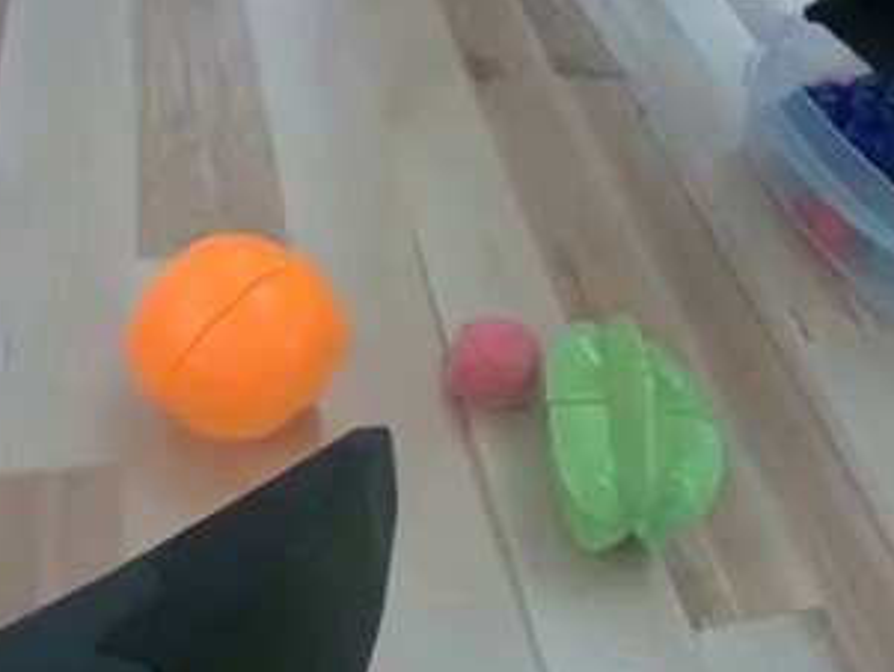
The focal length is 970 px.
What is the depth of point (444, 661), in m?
0.233
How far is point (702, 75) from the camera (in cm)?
47.9
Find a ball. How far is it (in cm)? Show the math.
Pixel: (236, 331)
Edge pixels: (166, 267), (307, 408)
Apparent size = √((307 - 166)² + (408 - 267)²) = 199 px
Actual size ≈ 4.9 cm
Distance from the camera = focal length × actual size / apparent size = 970 × 4.9 / 199 = 23.9 cm
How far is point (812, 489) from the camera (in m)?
0.305
